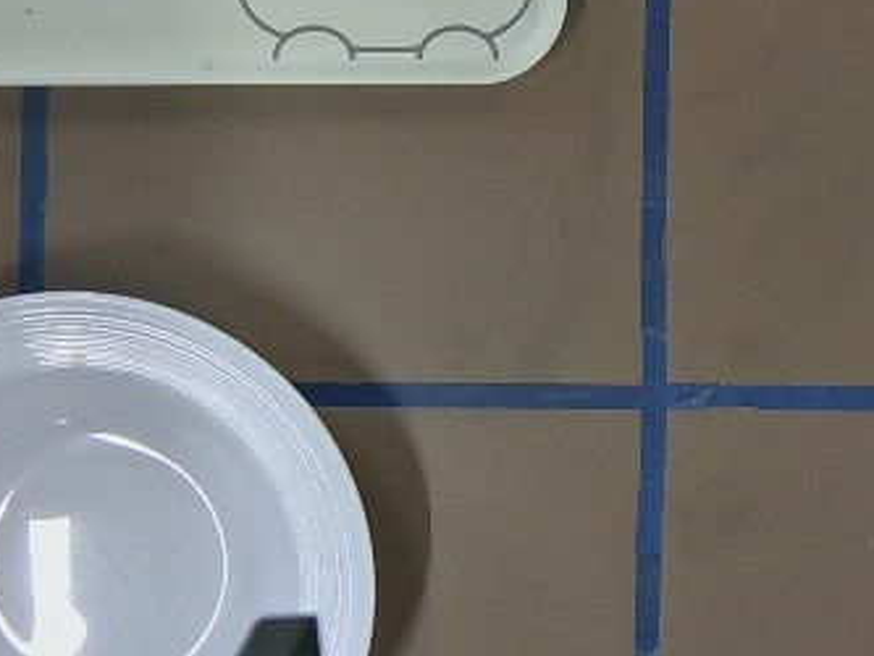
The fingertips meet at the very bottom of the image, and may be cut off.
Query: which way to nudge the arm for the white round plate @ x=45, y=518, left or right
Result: left
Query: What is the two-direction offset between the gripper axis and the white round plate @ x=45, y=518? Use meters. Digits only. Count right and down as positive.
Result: -0.228, 0.103
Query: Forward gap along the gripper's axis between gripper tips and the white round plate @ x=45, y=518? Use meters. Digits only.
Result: 0.307
